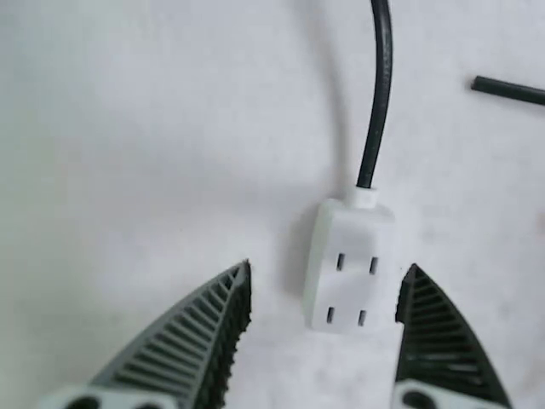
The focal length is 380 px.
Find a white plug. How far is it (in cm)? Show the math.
Location: (351, 247)
Edge pixels: (339, 332), (361, 188)
Apparent size = √((361 - 339)² + (332 - 188)²) = 146 px
True size ≈ 5.4 cm
Depth = focal length · true size / apparent size = 380 · 5.4 / 146 = 14.1 cm
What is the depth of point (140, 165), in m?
0.15
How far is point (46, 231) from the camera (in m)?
0.16
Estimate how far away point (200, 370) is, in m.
0.08
